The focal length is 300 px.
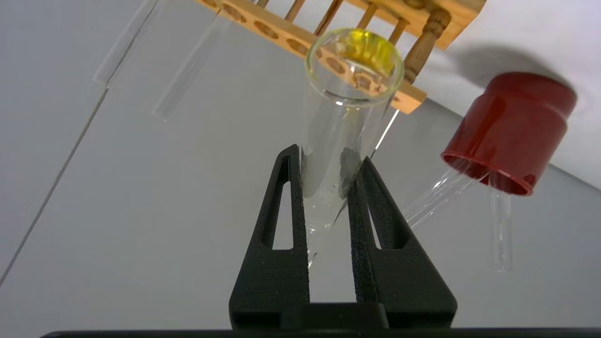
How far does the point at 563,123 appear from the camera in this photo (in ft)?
0.824

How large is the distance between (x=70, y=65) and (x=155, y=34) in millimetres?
147

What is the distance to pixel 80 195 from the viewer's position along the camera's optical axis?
1.557ft

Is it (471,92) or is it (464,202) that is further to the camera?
(464,202)

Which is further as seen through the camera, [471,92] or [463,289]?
[463,289]

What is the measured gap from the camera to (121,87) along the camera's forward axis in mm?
468

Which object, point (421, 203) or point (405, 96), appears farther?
point (421, 203)

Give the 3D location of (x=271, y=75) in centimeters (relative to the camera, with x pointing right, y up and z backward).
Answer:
(-3.9, 13.5, -44.8)

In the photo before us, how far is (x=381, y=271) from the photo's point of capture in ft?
0.244

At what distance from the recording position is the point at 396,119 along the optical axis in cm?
43.5

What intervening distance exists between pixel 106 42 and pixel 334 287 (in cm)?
51.4

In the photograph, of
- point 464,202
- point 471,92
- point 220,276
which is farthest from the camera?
point 220,276

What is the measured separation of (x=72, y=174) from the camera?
474 millimetres

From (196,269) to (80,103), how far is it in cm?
31.8

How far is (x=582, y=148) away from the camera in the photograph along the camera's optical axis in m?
0.327

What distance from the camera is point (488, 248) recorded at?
1.386 feet

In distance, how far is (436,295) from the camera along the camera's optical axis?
6.8 centimetres

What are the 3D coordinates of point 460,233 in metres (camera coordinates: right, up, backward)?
(0.231, -0.095, -0.426)

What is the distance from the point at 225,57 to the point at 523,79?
0.372m

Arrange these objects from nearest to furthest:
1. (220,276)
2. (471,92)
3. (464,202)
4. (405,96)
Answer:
1. (405,96)
2. (471,92)
3. (464,202)
4. (220,276)

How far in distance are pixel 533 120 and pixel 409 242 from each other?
0.789ft

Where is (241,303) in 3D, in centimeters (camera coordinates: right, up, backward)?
(-1.3, -3.1, -6.8)

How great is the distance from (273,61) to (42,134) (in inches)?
15.14
